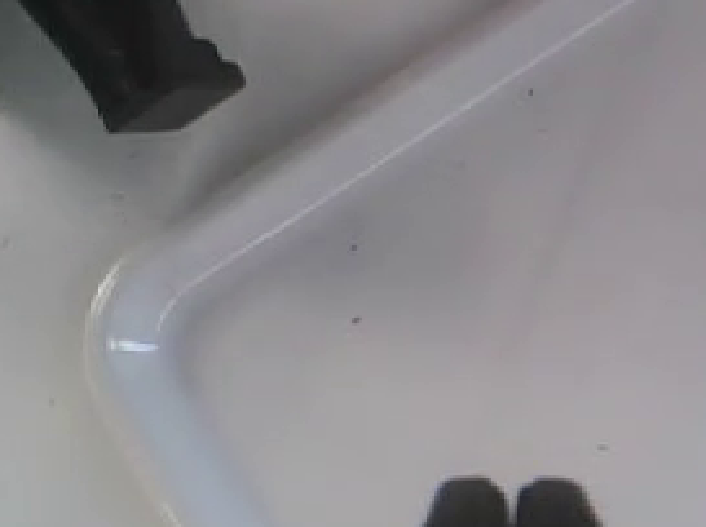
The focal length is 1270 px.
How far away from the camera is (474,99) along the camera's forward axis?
35.5 centimetres

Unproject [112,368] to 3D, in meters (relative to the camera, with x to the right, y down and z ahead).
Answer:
(-0.064, 0.028, 0.350)

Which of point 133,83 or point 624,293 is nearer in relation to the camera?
point 133,83

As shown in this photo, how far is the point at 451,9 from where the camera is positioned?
0.364 m

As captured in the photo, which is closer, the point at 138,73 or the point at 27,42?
the point at 138,73

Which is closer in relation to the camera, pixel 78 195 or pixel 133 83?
pixel 133 83

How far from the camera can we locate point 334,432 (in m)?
0.336

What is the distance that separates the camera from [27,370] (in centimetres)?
35.4

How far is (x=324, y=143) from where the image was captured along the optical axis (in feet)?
1.170

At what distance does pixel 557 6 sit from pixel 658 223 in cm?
6.9

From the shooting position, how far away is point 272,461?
13.27 inches

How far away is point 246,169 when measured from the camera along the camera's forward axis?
360 millimetres

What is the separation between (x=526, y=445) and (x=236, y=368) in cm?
8.0

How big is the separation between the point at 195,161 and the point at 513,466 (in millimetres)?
123

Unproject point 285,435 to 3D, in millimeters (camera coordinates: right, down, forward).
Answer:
(-18, 45, 338)

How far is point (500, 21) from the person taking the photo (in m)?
0.359

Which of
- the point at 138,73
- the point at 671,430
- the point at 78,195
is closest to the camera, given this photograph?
the point at 138,73

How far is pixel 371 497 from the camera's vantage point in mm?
331

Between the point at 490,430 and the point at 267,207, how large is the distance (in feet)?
0.285

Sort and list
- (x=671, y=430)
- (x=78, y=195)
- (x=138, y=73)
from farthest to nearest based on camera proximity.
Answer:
(x=78, y=195) → (x=671, y=430) → (x=138, y=73)

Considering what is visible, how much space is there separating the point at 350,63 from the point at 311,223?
0.048 m

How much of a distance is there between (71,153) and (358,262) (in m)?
0.088

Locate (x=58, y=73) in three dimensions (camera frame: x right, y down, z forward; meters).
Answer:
(-0.083, -0.054, 0.376)
